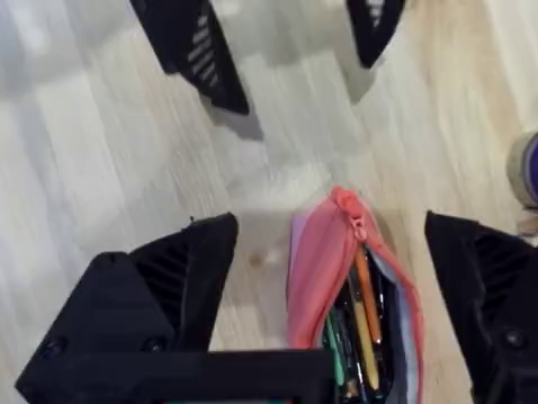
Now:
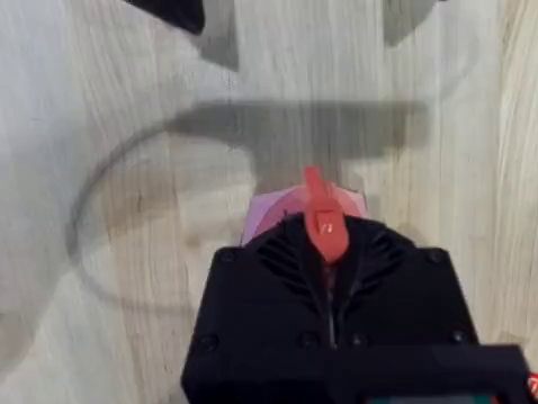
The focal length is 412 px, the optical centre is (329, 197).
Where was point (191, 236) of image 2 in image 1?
[254, 257]
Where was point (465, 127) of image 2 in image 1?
[420, 143]
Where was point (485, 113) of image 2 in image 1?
[431, 130]
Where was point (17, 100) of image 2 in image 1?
[134, 191]
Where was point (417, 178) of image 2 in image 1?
[397, 184]
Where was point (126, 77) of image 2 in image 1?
[197, 161]
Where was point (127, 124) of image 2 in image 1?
[202, 190]
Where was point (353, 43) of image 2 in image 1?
[332, 108]
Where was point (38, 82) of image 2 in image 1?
[145, 177]
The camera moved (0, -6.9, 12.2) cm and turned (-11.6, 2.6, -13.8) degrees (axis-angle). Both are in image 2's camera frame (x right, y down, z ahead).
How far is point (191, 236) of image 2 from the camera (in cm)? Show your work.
In image 1: (254, 257)
Lens distortion: small
With the camera's turn undone = (254, 257) rotated by (11.6, -2.6, 13.8) degrees = (233, 152)
Shift in y = 152 - 236 = -84 px
Pixels from centre = 152 - 197 = -45 px
Depth = (focal length × move down - pixels from centre × move ahead) / shift = (412 × (-6.9) - (-45) × 12.2) / (-84) = (-2842.8 - (-549)) / (-84) = -2293.8 / (-84) = 27.3 cm
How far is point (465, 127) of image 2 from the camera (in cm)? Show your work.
In image 1: (420, 143)
Lens distortion: small
With the camera's turn undone = (420, 143) rotated by (11.6, -2.6, 13.8) degrees = (425, 79)
Shift in y = 79 - 127 = -48 px
Pixels from centre = 79 - 197 = -118 px
Depth = (focal length × move down - pixels from centre × move ahead) / shift = (412 × (-6.9) - (-118) × 12.2) / (-48) = (-2842.8 - (-1439.6)) / (-48) = -1403.2 / (-48) = 29.2 cm
